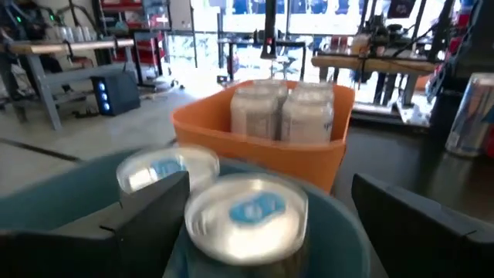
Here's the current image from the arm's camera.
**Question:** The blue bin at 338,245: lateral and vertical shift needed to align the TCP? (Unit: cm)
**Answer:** 3.5 right; 3.8 down

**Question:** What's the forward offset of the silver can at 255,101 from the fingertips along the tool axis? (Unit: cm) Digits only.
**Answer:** 22.2

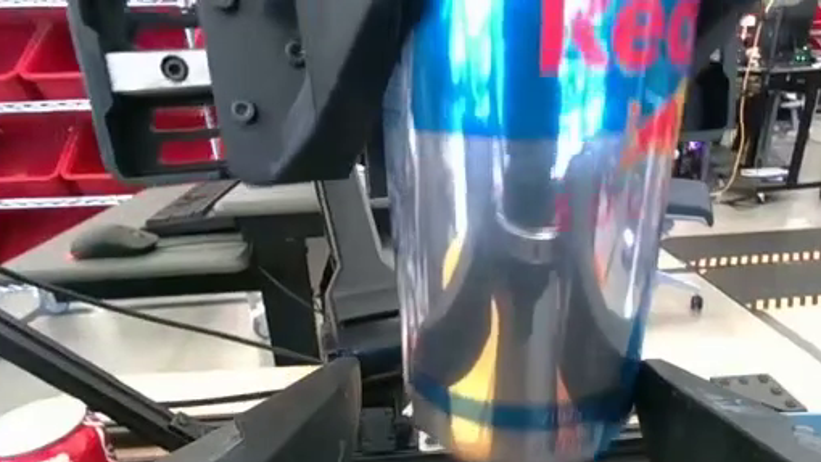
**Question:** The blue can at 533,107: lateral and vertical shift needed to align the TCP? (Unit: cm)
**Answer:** 0.2 right; 5.4 up

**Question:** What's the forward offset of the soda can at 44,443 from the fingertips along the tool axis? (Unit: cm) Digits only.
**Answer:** 15.6

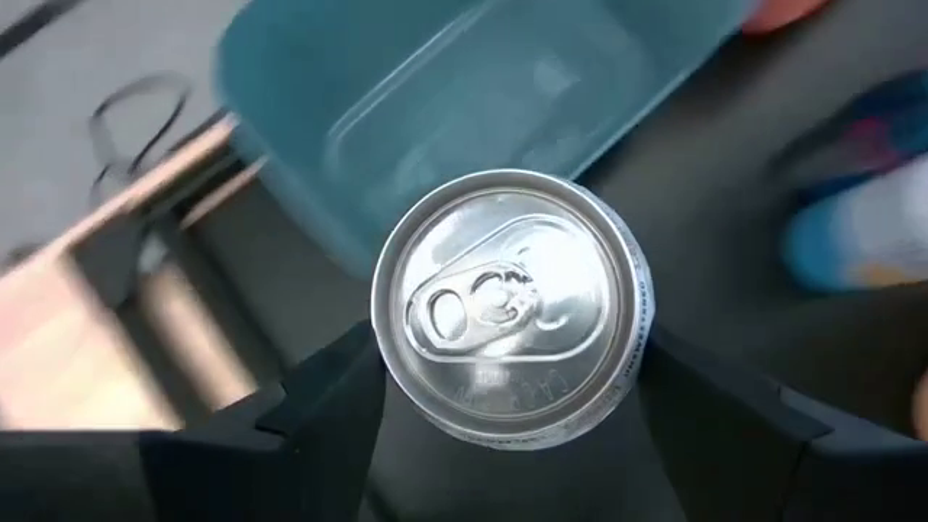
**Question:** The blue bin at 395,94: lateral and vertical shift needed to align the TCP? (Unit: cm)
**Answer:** 6.8 left; 5.6 up

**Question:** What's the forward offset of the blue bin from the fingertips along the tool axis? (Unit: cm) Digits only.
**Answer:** 28.8

